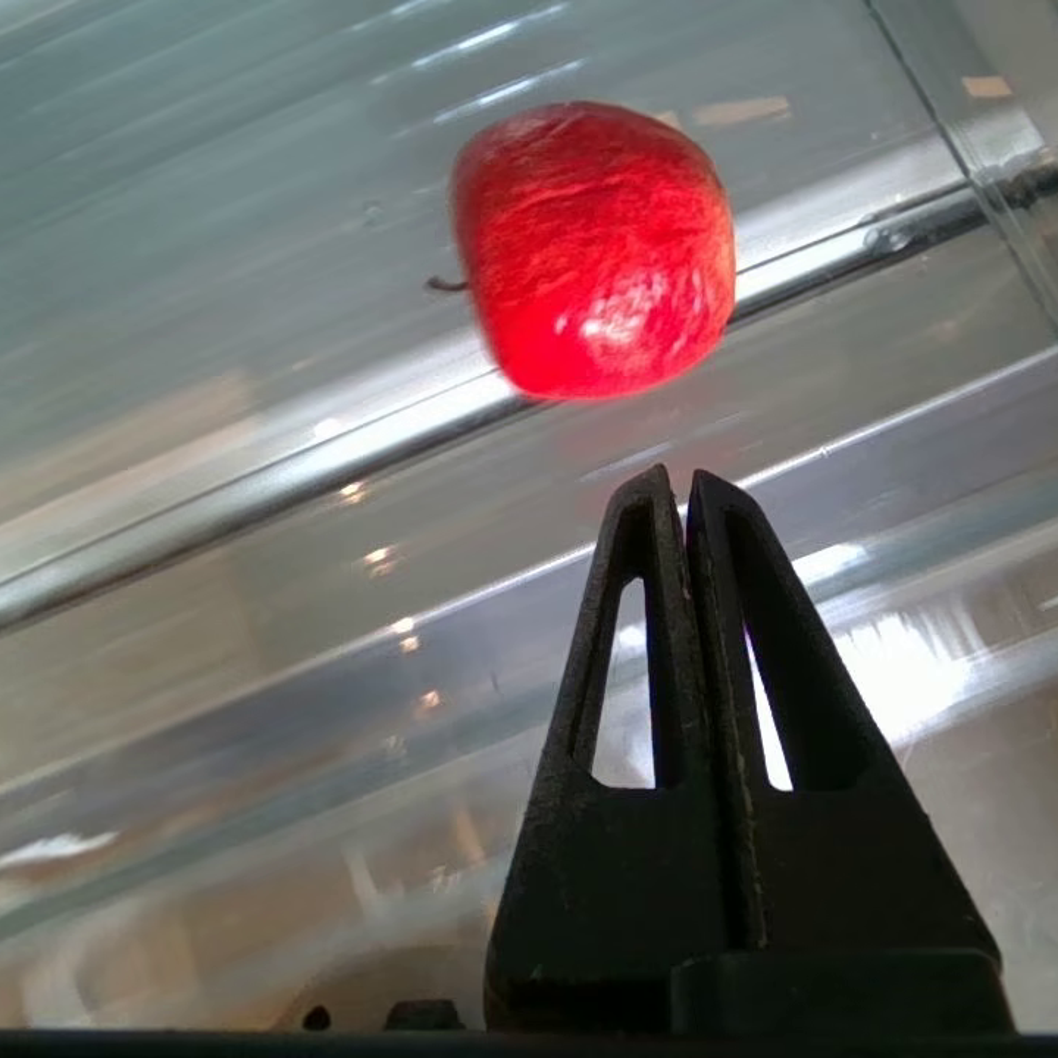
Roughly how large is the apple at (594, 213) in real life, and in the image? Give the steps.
Real size ≈ 7.5 cm
Endpoints: (594, 102), (594, 398)
Apparent size = 398 - 102 = 296 px
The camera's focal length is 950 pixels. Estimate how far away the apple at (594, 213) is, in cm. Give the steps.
Depth = focal length · real size / apparent size = 950 · 7.5 / 296 = 24.1 cm
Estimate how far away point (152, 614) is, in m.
0.353
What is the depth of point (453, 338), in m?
0.301
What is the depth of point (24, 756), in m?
0.344
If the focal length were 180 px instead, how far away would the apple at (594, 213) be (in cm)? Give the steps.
Depth = focal length · real size / apparent size = 180 · 7.5 / 296 = 4.6 cm
